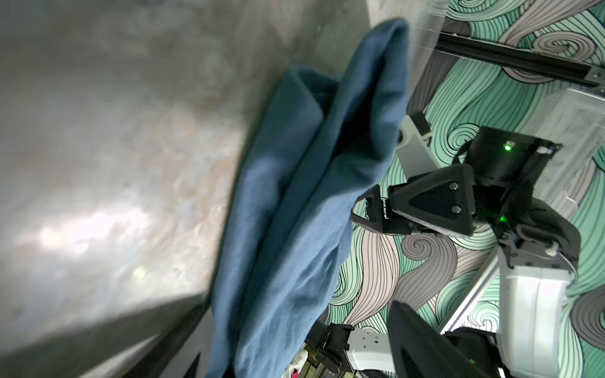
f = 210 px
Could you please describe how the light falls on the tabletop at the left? Bright, with a glossy reflection.
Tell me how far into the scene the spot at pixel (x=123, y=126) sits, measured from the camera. Approximately 3.9 cm
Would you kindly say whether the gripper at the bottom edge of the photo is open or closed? The gripper is open, with its dark fingers apart.
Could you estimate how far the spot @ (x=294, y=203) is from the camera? Approximately 8.4 cm
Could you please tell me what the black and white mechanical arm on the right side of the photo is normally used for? A robot arm like that is normally used for picking up and moving objects.
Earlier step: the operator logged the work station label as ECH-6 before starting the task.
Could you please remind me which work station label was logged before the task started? The logged work station label was ECH-6.
